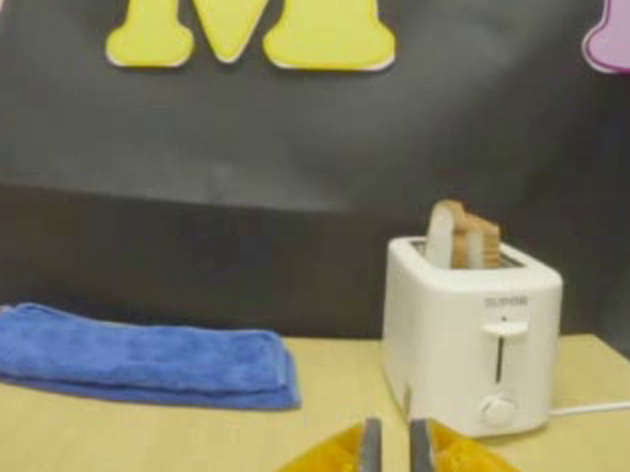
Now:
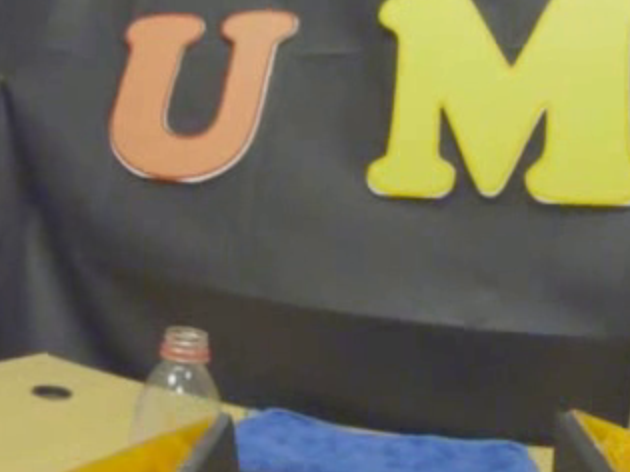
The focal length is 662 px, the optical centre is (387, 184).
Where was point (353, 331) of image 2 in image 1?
[94, 215]
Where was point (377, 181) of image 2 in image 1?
[115, 51]
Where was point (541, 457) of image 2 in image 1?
[294, 348]
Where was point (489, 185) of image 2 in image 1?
[226, 50]
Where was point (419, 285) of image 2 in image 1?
[156, 163]
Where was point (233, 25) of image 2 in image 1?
out of view
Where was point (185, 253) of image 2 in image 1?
out of view
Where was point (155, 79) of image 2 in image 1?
out of view
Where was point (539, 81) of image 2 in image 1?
out of view
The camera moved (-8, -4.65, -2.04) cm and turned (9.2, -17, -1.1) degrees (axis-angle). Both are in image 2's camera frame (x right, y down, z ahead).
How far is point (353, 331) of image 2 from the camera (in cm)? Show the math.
Match in image 1: (94, 215)
Lens distortion: too large to triangulate
Depth by eye ≈ 81.7 cm
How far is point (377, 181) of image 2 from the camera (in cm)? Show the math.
Match in image 1: (115, 51)
Lens distortion: too large to triangulate
Depth by eye ≈ 84.0 cm
